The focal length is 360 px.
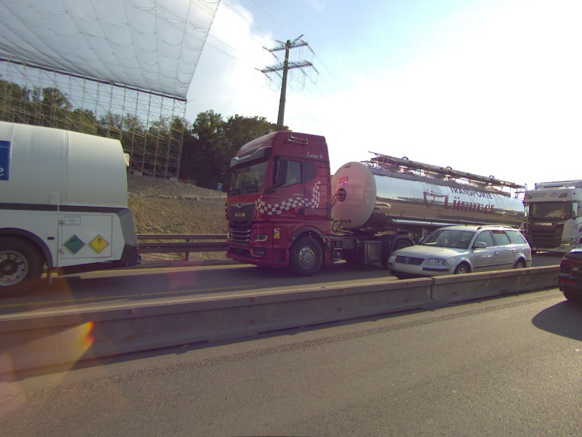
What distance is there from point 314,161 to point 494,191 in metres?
10.3

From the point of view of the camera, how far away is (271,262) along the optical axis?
9.15 metres

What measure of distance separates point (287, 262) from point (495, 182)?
12178 mm

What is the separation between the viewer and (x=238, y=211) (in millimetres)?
9566

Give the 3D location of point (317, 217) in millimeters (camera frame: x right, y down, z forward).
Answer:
(734, -34, 9989)

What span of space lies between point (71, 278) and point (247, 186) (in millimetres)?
4606

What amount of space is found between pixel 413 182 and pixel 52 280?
11.0 metres

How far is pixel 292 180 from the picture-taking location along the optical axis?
9590 millimetres

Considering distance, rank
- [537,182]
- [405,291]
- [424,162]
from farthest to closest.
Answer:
[537,182] → [424,162] → [405,291]

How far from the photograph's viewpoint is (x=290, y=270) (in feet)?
32.3

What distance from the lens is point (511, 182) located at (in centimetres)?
1725

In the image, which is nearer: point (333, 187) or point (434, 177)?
point (333, 187)

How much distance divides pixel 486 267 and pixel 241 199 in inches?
237

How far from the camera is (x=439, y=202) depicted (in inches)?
522

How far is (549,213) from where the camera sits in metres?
19.5

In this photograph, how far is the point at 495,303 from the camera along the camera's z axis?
6842 millimetres

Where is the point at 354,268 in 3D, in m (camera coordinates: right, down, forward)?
(1.91, 1.46, 10.99)

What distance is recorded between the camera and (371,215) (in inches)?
467

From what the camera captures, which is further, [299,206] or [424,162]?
[424,162]

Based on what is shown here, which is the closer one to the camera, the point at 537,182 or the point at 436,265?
the point at 436,265

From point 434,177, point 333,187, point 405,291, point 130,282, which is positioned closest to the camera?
point 405,291

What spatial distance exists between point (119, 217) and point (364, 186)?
7208 millimetres

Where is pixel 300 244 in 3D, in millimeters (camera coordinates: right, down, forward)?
(244, 672, 9632)
